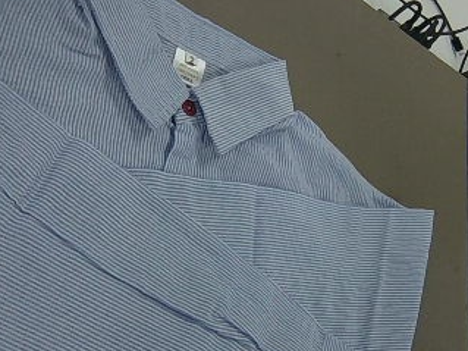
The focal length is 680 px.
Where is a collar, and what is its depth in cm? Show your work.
Position in the image: (244, 96)
Opposite edges: (94, 19), (270, 126)
Span in pixels = sqrt((270 - 94)**2 + (126 - 19)**2) = 206 px
Physical span ~ 15.3 cm
Distance = focal length * physical span / span in pixels = 680 * 15.3 / 206 = 50.5 cm
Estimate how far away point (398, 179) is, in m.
0.656
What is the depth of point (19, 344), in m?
0.367
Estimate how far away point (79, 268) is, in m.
0.404
